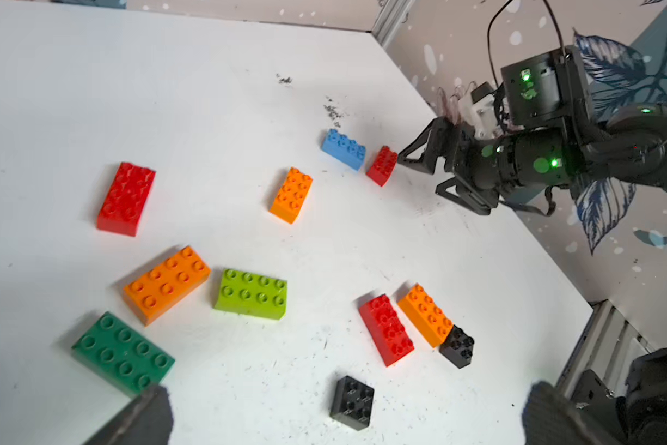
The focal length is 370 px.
- If this photo were rotated a full 360 degrees, would the small black square brick located at (x=354, y=396) end up to the left or right of the dark green brick located at (x=118, y=353)? Answer in JSON.
- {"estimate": "right"}
- To have a horizontal scan of the image reach the orange brick located at (x=180, y=274) only after the small black square brick located at (x=354, y=396), should it begin at the right or left edge? Answer in JSON.
- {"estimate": "right"}
- When handing tools across in bottom-to-top image order, which of the orange brick located at (x=180, y=274) or the small black square brick located at (x=354, y=396) passes over first? Answer in JSON.
- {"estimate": "the small black square brick"}
- If this image were split down the middle into two tiles, which tile would lack the orange brick located at (x=180, y=274), right or left? Answer in JSON.
- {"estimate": "right"}
